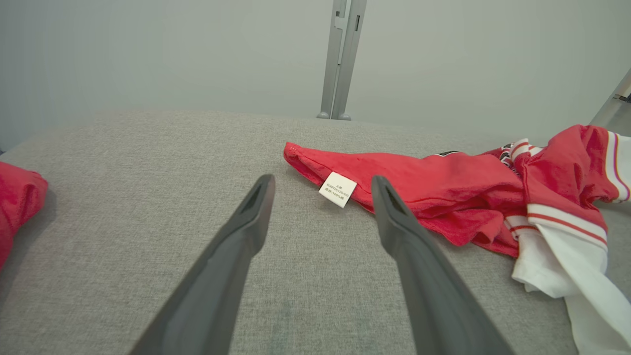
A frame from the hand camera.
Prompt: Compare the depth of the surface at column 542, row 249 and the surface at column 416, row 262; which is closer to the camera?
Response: The surface at column 416, row 262

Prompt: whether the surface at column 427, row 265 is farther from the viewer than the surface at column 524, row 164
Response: No

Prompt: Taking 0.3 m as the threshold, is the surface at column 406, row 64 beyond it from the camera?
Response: Yes

